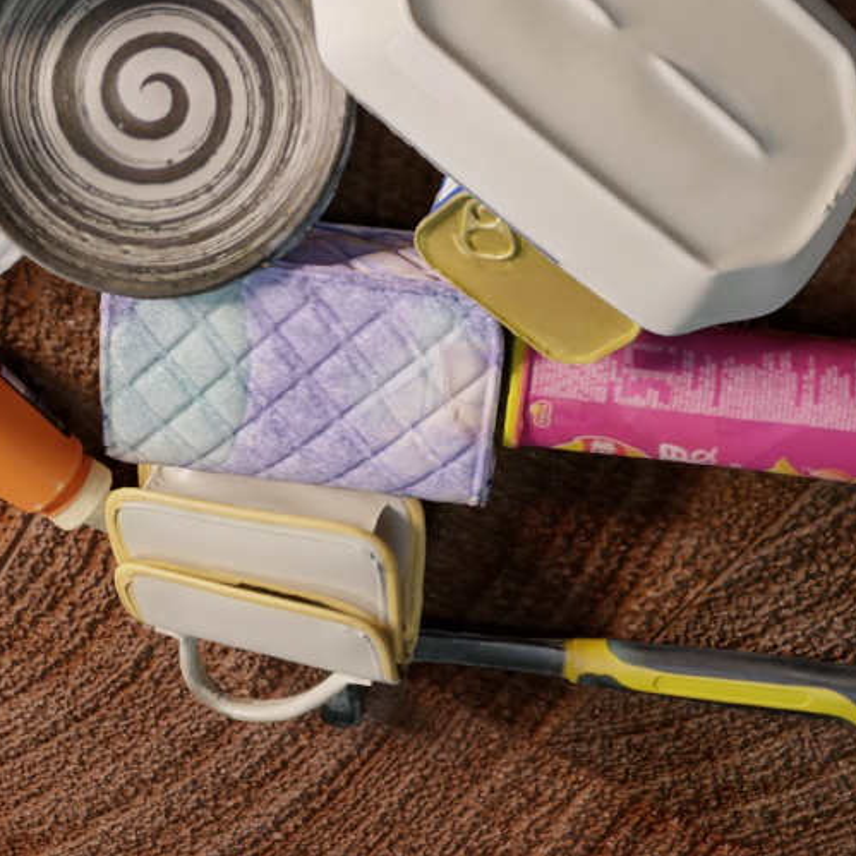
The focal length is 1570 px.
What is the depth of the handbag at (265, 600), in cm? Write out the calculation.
Endpoints: (114, 576), (425, 576)
Actual size ≈ 16.7 cm
Size in the image = 425 - 114 = 311 px
Distance from the camera = focal length * actual size / size in the image = 1570 * 16.7 / 311 = 84.3 cm
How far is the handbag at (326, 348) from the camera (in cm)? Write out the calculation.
Endpoints: (98, 327), (502, 375)
Actual size ≈ 19.6 cm
Size in the image = sqrt((502 - 98)^2 + (375 - 327)^2) = 407 px
Distance from the camera = focal length * actual size / size in the image = 1570 * 19.6 / 407 = 75.6 cm
